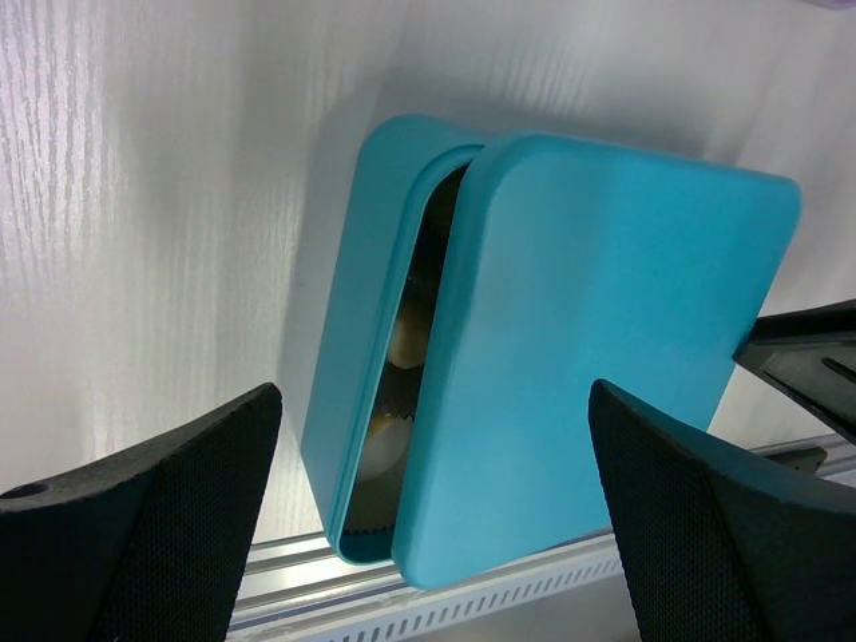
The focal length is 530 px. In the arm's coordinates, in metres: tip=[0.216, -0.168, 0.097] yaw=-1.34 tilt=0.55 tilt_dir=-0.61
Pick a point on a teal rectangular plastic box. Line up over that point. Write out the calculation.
Teal rectangular plastic box: pixel (617, 264)
Spot straight below the gripper: (385, 328)
Error right in the image ≈ 0.084 m
Error up in the image ≈ 0.014 m
Image right, in the arm's axes = (cos(yaw), sin(yaw)) = (cos(-1.34), sin(-1.34)) = (0.229, -0.973)
Image up, in the arm's axes = (-sin(yaw), cos(yaw)) = (0.973, 0.229)
Move = error right × image right + error up × image up = 0.084 × (0.229, -0.973) + 0.014 × (0.973, 0.229) = (0.033, -0.079) m
Goal = tip + move = (0.216, -0.168) + (0.033, -0.079) = (0.249, -0.247) m
Distance to move = √(0.033² + (-0.079)²) = 0.086 m
Lined up before the move (within 0.02 m)? 0.086 ≥ 0.02, so no
